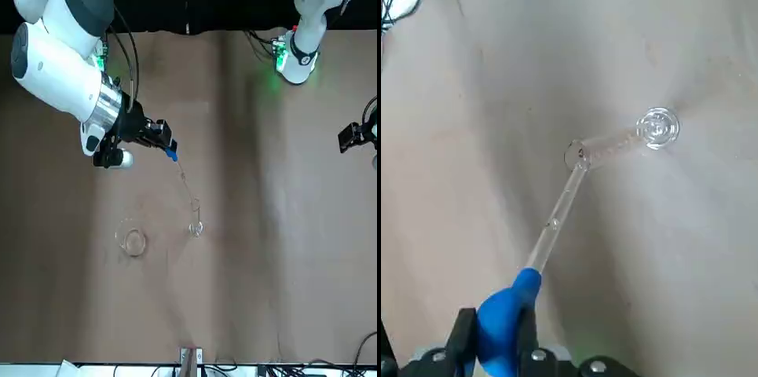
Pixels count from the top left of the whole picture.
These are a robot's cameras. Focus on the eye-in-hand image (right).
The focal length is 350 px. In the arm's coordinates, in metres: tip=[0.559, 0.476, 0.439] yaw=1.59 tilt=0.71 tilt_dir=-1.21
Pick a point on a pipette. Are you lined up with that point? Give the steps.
Pipette: at (555, 220)
Spot straight below the gripper: (713, 159)
Gap right in the image ≈ -0.032 m
Gap up in the image ≈ 0.013 m, after correcting for the viewing angle (in raw pixels, the point is below the landing spot)
Image right, in the arm's axes = (cos(yaw), sin(yaw)) = (cos(1.59), sin(1.59)) = (-0.019, 1.000)
Image up, in the arm's axes = (-sin(yaw), cos(yaw)) = (-1.000, -0.019)
Move = gap right × image right + gap up × image up = -0.032 × (-0.019, 1.000) + 0.013 × (-1.000, -0.019) = (-0.012, -0.032) m
Target = tip + move = (0.559, 0.476) + (-0.012, -0.032) = (0.547, 0.444) m
Distance to move = √((-0.012)² + (-0.032)²) = 0.034 m
Lined up (within 0.02 m)? 0.034 ≥ 0.02, so no
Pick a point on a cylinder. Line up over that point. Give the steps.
Cylinder: at (616, 144)
Spot straight below the gripper: (713, 159)
Gap right in the image ≈ -0.077 m
Gap up in the image ≈ 0.033 m
Image right, in the arm's axes = (cos(yaw), sin(yaw)) = (cos(1.59), sin(1.59)) = (-0.019, 1.000)
Image up, in the arm's axes = (-sin(yaw), cos(yaw)) = (-1.000, -0.019)
Move = gap right × image right + gap up × image up = -0.077 × (-0.019, 1.000) + 0.033 × (-1.000, -0.019) = (-0.032, -0.078) m
Target = tip + move = (0.559, 0.476) + (-0.032, -0.078) = (0.527, 0.398) m
Distance to move = √((-0.032)² + (-0.078)²) = 0.084 m
Lined up already (within 0.02 m)? 0.084 ≥ 0.02, so no
